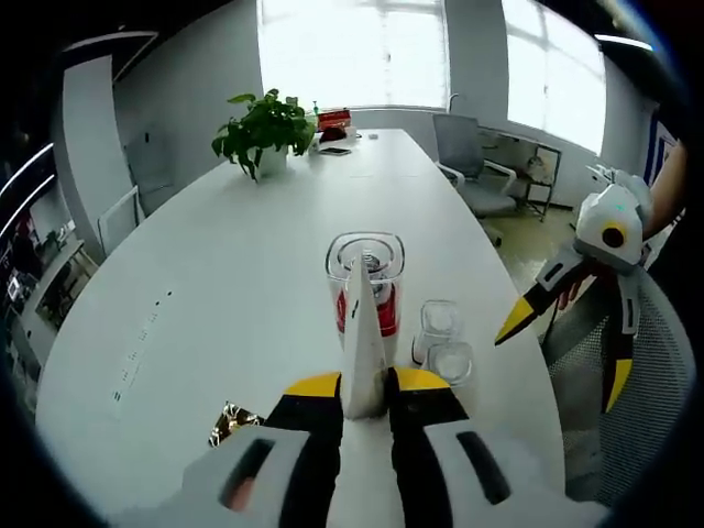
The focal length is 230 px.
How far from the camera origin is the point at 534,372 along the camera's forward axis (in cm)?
19.5

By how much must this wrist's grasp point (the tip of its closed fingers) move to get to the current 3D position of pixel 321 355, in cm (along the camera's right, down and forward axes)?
(-3.8, 5.4, 12.4)

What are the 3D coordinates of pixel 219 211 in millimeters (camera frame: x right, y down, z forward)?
(-402, -150, 581)

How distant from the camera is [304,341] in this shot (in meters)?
0.264

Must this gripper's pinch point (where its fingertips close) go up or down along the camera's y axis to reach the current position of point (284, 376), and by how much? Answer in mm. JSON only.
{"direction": "down", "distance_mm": 75}

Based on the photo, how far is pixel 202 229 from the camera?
1.678 ft

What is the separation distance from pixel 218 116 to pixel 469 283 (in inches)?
105.70

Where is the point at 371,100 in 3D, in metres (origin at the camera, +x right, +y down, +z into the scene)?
(0.127, -1.523, 1.795)

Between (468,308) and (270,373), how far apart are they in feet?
0.853

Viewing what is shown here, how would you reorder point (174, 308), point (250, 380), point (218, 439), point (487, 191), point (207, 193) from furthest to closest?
point (487, 191), point (207, 193), point (174, 308), point (250, 380), point (218, 439)

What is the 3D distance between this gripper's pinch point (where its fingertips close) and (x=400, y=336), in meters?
0.152

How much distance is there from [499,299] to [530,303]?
0.125m

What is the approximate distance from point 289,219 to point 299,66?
209.0cm

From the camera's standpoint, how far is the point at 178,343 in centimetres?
25.3

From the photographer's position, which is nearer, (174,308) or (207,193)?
(174,308)

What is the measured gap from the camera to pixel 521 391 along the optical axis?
18.3cm

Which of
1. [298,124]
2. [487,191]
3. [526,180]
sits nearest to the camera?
[298,124]

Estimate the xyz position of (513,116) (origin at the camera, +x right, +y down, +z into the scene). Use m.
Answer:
(1.612, -1.528, 1.643)

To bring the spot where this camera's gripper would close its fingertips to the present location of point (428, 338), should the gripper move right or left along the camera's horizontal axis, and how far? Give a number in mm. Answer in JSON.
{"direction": "right", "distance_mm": 45}

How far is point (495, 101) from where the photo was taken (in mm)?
1562

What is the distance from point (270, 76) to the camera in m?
1.597

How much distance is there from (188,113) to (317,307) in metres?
2.855

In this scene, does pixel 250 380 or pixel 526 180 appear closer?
pixel 250 380

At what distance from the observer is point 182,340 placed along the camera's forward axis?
258mm

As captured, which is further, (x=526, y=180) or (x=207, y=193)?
(x=526, y=180)

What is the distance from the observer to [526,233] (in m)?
1.752

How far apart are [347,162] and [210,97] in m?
2.176
